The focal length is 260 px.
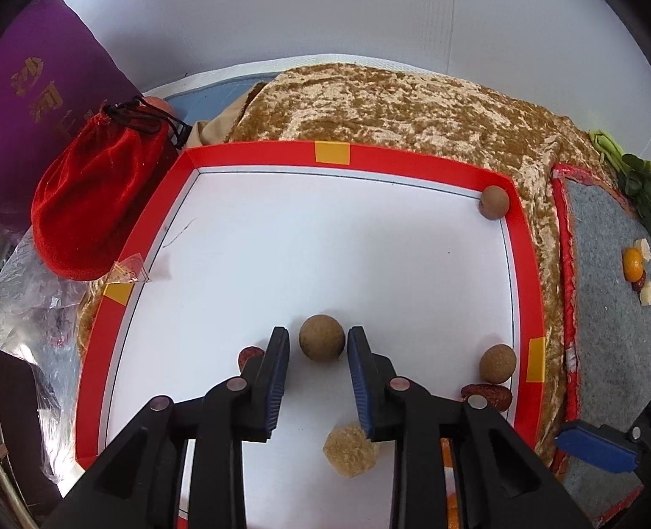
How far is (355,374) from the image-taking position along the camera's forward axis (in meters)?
0.096

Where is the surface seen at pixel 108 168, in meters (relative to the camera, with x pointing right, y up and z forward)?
(-0.158, 0.071, 0.132)

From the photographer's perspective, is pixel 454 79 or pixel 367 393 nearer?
pixel 367 393

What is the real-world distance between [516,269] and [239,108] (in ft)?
0.879

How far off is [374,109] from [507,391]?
0.249 metres

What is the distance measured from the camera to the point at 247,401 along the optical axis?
2.95 inches

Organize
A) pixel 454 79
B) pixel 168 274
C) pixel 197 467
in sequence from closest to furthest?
pixel 197 467 < pixel 168 274 < pixel 454 79

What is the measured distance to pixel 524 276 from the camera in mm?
130

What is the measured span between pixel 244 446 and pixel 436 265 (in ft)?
0.504

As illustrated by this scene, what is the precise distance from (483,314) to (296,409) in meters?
0.120

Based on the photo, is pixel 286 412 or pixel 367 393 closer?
pixel 367 393

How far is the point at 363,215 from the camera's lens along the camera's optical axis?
17.0 centimetres

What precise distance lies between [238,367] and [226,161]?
0.159 metres

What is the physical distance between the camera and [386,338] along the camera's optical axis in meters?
0.134

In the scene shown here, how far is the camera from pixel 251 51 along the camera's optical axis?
0.930 ft

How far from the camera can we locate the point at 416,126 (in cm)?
20.4

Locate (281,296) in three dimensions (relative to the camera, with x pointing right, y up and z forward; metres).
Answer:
(-0.025, -0.018, 0.149)

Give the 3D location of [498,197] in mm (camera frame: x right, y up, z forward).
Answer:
(120, 47, 148)

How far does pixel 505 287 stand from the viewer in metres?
0.141

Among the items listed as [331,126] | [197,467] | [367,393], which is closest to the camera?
[197,467]

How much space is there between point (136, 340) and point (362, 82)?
12.45 inches

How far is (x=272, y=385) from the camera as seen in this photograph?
0.084 metres

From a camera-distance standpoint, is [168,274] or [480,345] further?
[168,274]
